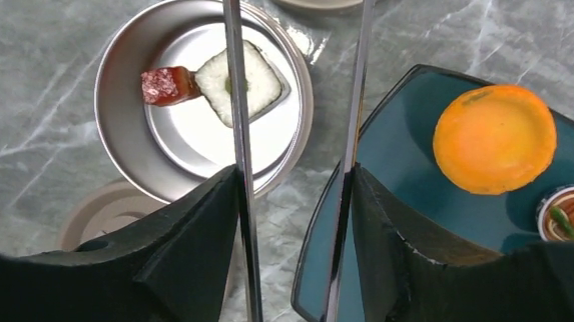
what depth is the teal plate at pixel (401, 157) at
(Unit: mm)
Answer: 235 mm
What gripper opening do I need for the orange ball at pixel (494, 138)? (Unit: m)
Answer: 0.06 m
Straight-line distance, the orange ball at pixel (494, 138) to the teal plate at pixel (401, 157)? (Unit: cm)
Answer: 5 cm
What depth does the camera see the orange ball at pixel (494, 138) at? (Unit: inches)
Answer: 8 in
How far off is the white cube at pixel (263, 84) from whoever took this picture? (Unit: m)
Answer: 0.22 m
